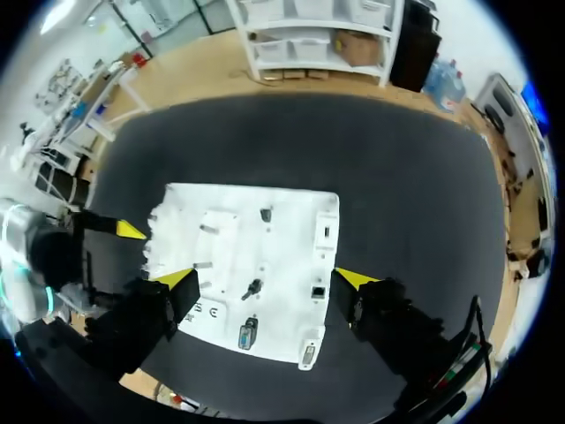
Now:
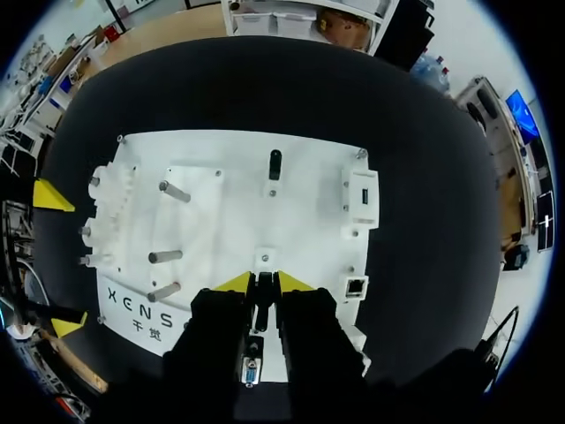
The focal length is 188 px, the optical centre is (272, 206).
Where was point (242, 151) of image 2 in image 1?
[250, 202]
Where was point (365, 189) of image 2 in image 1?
[327, 227]
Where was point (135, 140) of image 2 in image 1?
[179, 189]
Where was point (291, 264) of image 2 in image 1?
[279, 274]
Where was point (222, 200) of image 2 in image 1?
[238, 233]
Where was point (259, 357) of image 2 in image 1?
[251, 328]
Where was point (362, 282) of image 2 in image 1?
[323, 288]
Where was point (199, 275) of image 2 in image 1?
[223, 278]
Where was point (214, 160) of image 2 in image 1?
[233, 207]
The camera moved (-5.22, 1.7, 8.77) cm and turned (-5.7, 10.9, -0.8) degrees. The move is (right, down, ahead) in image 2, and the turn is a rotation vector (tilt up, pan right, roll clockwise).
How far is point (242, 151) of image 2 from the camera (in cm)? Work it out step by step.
Match in image 1: (250, 202)
Lens distortion: small
Without the rotation = (250, 202) rotated by (5.7, -10.9, 0.8) degrees = (212, 182)
Shift in y = 182 - 151 = 31 px
Pixels from centre = 182 - 206 = -24 px
Depth = (focal length · move down - pixels from centre · move ahead) / shift = (188 · 1.7 - (-24) · 8.77) / 31 = (319.6 - (-210.48)) / 31 = 530.08 / 31 = 17.1 cm
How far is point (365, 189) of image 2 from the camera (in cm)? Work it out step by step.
Match in image 1: (327, 227)
Lens distortion: too large to triangulate
Depth ≈ 13.6 cm
